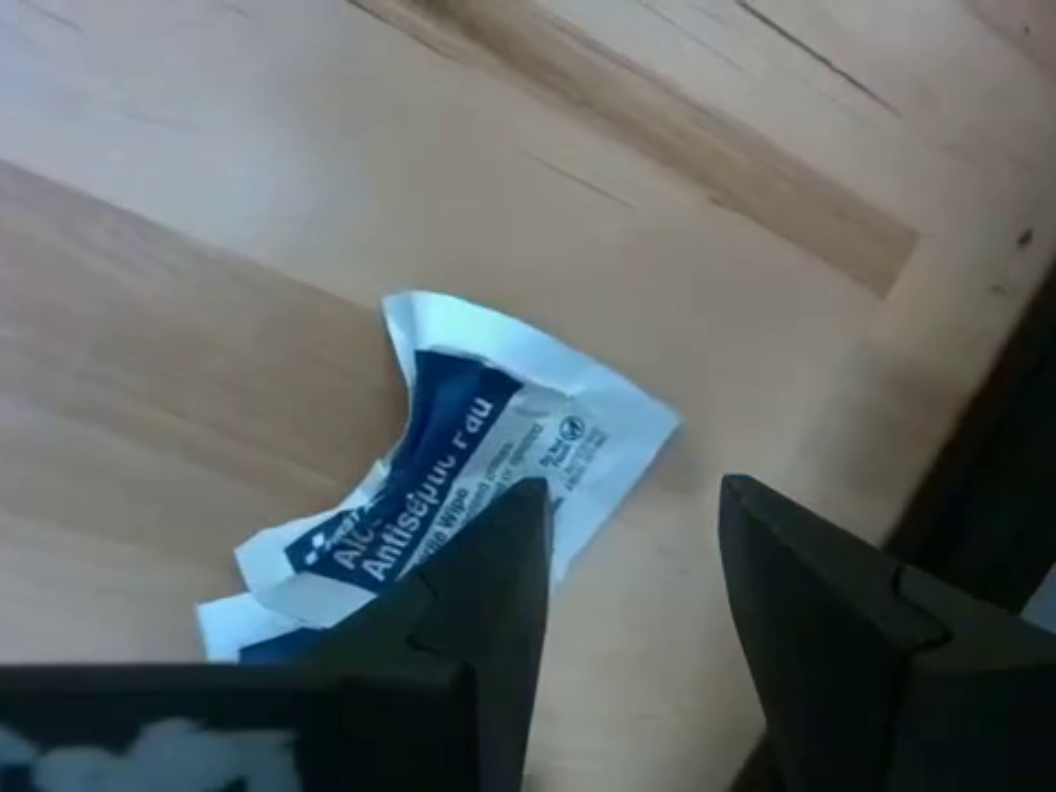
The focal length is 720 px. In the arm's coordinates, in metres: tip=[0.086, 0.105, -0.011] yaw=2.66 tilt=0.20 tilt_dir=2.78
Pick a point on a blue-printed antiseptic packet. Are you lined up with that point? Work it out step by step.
Blue-printed antiseptic packet: at (524, 410)
Going straight down, the gripper lands at: (645, 499)
Offset right in the image ≈ -0.019 m
Offset up in the image ≈ 0.016 m
Image right, in the arm's axes = (cos(yaw), sin(yaw)) = (cos(2.66), sin(2.66)) = (-0.886, 0.463)
Image up, in the arm's axes = (-sin(yaw), cos(yaw)) = (-0.463, -0.886)
Move = offset right × image right + offset up × image up = -0.019 × (-0.886, 0.463) + 0.016 × (-0.463, -0.886) = (0.009, -0.023) m
Goal = tip + move = (0.086, 0.105) + (0.009, -0.023) = (0.095, 0.082) m
Distance to move = √(0.009² + (-0.023)²) = 0.025 m
Lined up (within 0.02 m)? 0.025 ≥ 0.02, so no
